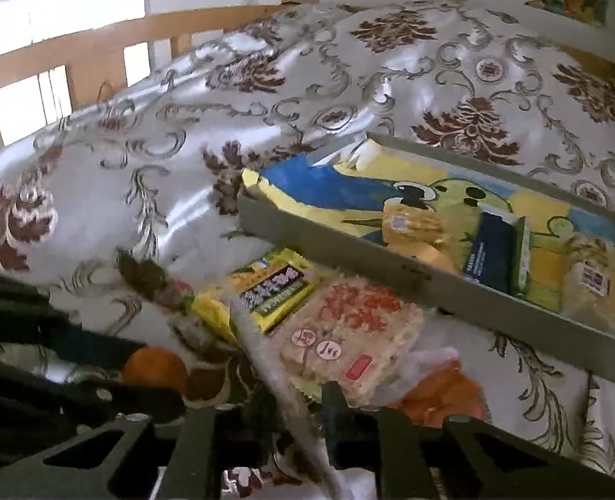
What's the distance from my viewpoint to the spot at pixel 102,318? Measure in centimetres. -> 24.3 cm
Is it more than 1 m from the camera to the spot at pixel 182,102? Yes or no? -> no
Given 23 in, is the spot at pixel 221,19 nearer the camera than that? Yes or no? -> no
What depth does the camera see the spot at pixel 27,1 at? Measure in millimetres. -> 1448 mm
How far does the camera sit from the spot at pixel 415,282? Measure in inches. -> 11.1 in
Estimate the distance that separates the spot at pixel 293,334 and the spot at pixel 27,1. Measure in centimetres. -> 232.4 cm
